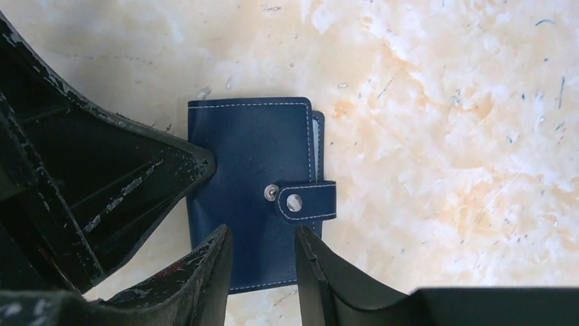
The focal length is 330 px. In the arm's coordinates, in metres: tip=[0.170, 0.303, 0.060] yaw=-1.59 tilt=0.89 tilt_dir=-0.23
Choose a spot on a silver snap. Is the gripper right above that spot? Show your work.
Silver snap: pixel (294, 201)
Going straight down, the gripper lands at: (249, 221)
Gap right in the picture ≈ 0.024 m
Gap up in the picture ≈ 0.010 m
Picture right, in the arm's axes = (cos(yaw), sin(yaw)) = (cos(-1.59), sin(-1.59)) = (-0.019, -1.000)
Picture up, in the arm's axes = (-sin(yaw), cos(yaw)) = (1.000, -0.019)
Move = gap right × picture right + gap up × picture up = 0.024 × (-0.019, -1.000) + 0.010 × (1.000, -0.019) = (0.010, -0.024) m
Goal = tip + move = (0.170, 0.303) + (0.010, -0.024) = (0.180, 0.279) m
Distance to move = √(0.010² + (-0.024)²) = 0.026 m
Lined up (within 0.02 m)? 0.026 ≥ 0.02, so no
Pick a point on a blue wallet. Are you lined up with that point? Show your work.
Blue wallet: pixel (265, 195)
Going straight down, the gripper lands at: (249, 221)
Gap right in the picture ≈ 0.008 m
Gap up in the picture ≈ 0.014 m
Picture right, in the arm's axes = (cos(yaw), sin(yaw)) = (cos(-1.59), sin(-1.59)) = (-0.019, -1.000)
Picture up, in the arm's axes = (-sin(yaw), cos(yaw)) = (1.000, -0.019)
Move = gap right × picture right + gap up × picture up = 0.008 × (-0.019, -1.000) + 0.014 × (1.000, -0.019) = (0.014, -0.008) m
Goal = tip + move = (0.170, 0.303) + (0.014, -0.008) = (0.184, 0.295) m
Distance to move = √(0.014² + (-0.008)²) = 0.016 m
Lined up (within 0.02 m)? 0.016 < 0.02, so yes
